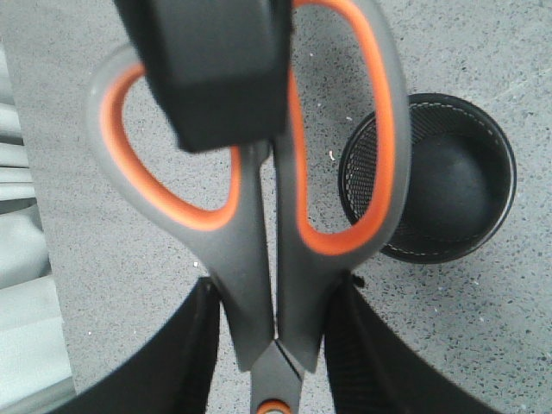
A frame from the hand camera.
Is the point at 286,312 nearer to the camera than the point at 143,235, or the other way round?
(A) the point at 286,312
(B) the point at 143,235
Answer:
A
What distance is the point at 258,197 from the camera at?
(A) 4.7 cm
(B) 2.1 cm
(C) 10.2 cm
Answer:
C
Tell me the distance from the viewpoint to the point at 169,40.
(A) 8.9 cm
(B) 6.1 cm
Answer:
B
